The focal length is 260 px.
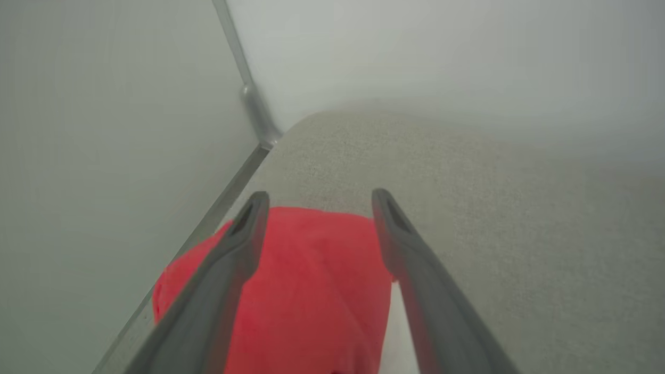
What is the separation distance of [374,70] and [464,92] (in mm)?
164

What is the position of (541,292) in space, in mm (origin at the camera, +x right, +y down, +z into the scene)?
(175, 88, 216)

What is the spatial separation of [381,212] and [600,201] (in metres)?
0.321

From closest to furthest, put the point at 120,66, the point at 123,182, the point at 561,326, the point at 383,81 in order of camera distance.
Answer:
the point at 561,326 < the point at 120,66 < the point at 123,182 < the point at 383,81

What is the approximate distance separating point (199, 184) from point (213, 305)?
22.02 inches

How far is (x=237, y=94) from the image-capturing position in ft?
1.887

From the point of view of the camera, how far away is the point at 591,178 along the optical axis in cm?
28.8

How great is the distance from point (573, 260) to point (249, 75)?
0.631m

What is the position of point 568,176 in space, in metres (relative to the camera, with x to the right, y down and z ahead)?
(0.269, -0.012, 0.290)

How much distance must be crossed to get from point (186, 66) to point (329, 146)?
30.8cm

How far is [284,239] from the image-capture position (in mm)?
182

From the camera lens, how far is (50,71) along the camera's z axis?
0.284 meters

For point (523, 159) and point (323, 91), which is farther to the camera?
point (323, 91)

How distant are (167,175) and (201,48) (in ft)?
0.783

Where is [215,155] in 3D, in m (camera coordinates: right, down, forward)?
(-0.260, -0.070, 0.578)

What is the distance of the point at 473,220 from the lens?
259mm

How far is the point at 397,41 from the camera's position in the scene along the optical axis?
16.71 inches

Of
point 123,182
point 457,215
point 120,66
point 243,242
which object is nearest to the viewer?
point 243,242

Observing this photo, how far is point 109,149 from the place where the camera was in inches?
14.69

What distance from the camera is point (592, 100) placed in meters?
0.367

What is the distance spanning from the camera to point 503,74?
0.395 m

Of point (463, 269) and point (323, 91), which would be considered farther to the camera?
point (323, 91)

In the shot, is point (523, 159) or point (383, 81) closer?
point (523, 159)
